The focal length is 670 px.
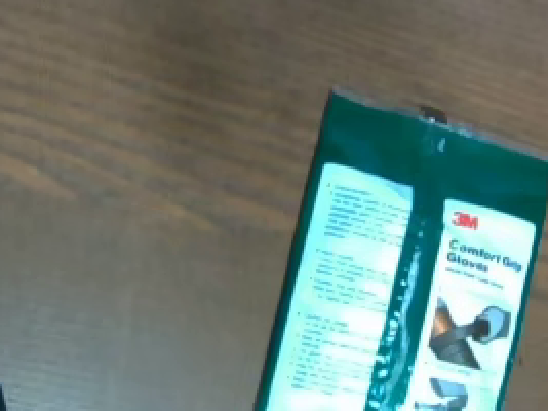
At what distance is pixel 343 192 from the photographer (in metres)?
0.36

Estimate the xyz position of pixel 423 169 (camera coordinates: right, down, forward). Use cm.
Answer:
(8.5, -2.1, 37.5)

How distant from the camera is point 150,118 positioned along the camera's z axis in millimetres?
355

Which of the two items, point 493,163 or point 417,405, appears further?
point 493,163

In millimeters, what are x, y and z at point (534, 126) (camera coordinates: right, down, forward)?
(159, -48, 397)

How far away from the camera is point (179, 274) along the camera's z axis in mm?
350

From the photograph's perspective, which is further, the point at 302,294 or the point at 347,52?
the point at 347,52

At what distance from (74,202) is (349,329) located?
0.16 metres

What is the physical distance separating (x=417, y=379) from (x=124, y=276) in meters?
0.16

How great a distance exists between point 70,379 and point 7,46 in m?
0.17

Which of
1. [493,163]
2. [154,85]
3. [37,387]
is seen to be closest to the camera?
[37,387]

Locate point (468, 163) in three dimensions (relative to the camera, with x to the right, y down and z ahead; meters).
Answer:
(0.113, -0.025, 0.381)

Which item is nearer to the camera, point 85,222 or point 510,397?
point 85,222

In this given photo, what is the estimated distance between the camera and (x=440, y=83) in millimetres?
388

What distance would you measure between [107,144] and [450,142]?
191mm

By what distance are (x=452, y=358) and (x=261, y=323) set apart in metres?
0.10

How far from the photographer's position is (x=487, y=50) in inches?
15.61

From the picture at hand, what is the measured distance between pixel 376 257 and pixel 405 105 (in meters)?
0.09

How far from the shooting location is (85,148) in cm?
34.8

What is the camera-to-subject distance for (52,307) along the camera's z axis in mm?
337

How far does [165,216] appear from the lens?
13.83 inches

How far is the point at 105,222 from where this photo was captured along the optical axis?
34.6 centimetres

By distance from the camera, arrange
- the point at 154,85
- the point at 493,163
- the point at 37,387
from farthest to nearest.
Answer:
the point at 493,163, the point at 154,85, the point at 37,387
